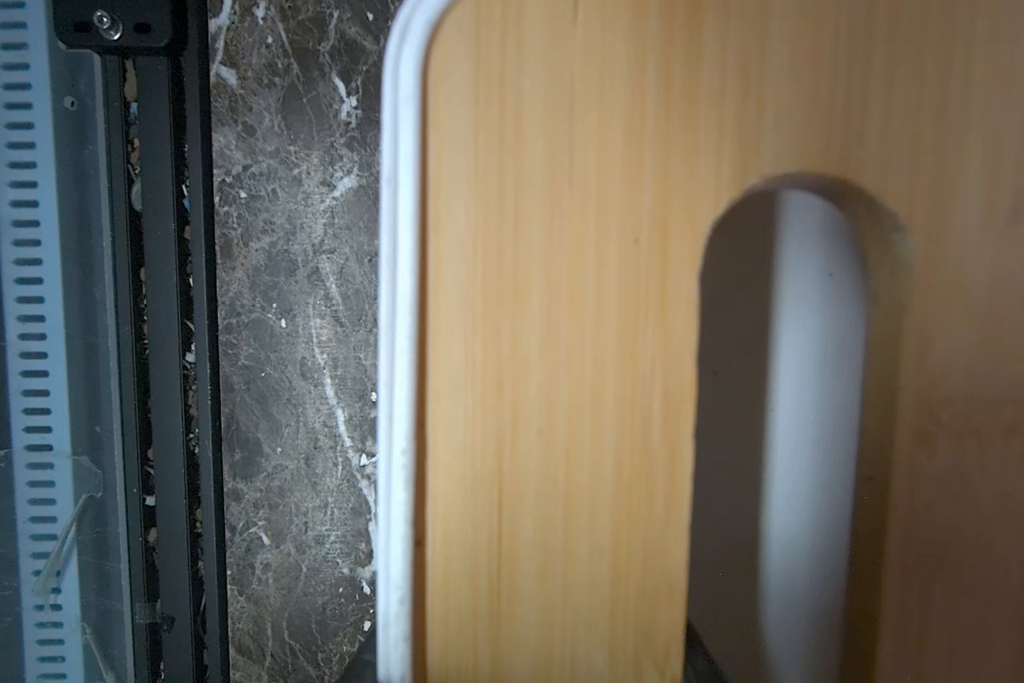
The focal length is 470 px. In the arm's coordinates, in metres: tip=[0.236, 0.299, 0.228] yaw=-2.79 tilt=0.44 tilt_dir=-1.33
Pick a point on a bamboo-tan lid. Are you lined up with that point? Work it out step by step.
Bamboo-tan lid: pixel (558, 340)
Spot straight below the gripper: (527, 634)
Error right in the picture ≈ 0.003 m
Error up in the picture ≈ 0.054 m
Picture right, in the arm's axes = (cos(yaw), sin(yaw)) = (cos(-2.79), sin(-2.79)) = (-0.939, -0.344)
Picture up, in the arm's axes = (-sin(yaw), cos(yaw)) = (0.344, -0.939)
Move = error right · picture right + error up · picture up = 0.003 · (-0.939, -0.344) + 0.054 · (0.344, -0.939) = (0.016, -0.052) m
Goal = tip + move = (0.236, 0.299) + (0.016, -0.052) = (0.252, 0.247) m
Distance to move = √(0.016² + (-0.052)²) = 0.054 m
Lined up (within 0.02 m)? 0.054 ≥ 0.02, so no
